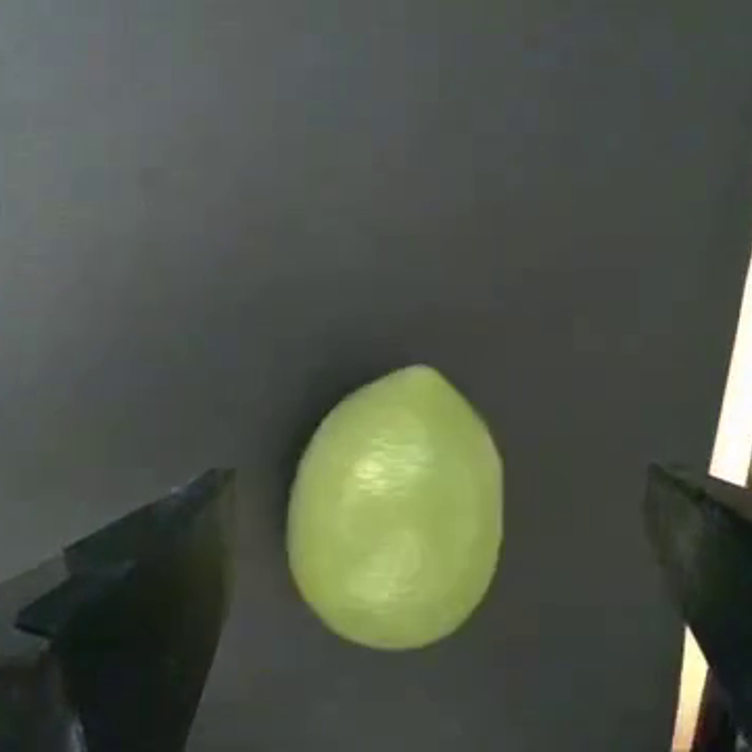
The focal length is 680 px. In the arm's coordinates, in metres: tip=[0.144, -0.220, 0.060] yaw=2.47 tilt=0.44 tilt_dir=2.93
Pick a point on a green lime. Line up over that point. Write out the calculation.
Green lime: at (397, 487)
Where the gripper would land: (368, 454)
Gap right in the picture ≈ 0.006 m
Gap up in the picture ≈ -0.007 m
Picture right, in the arm's axes = (cos(yaw), sin(yaw)) = (cos(2.47), sin(2.47)) = (-0.783, 0.622)
Picture up, in the arm's axes = (-sin(yaw), cos(yaw)) = (-0.622, -0.783)
Move = gap right × picture right + gap up × picture up = 0.006 × (-0.783, 0.622) + (-0.007) × (-0.622, -0.783) = (0.000, 0.009) m
Target = tip + move = (0.144, -0.220) + (0.000, 0.009) = (0.144, -0.211) m
Distance to move = √(0.000² + 0.009²) = 0.009 m
Lined up before the move (within 0.02 m)? 0.009 < 0.02, so yes
